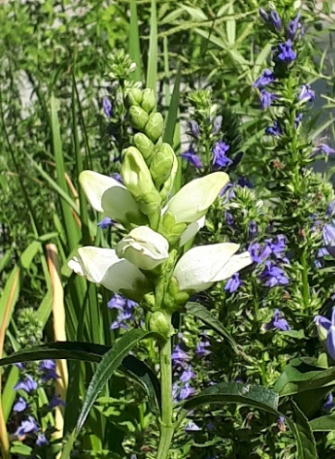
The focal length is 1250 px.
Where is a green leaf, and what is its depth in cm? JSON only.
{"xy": [236, 396], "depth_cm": 43.0}
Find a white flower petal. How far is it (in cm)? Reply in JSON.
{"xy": [203, 266], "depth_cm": 45.0}
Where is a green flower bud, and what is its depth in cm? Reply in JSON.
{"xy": [140, 181], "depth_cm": 43.1}
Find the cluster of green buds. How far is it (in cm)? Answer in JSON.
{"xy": [154, 225], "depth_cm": 44.3}
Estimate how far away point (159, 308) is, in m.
0.449
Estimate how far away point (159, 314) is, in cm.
44.5
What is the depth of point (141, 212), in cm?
44.6
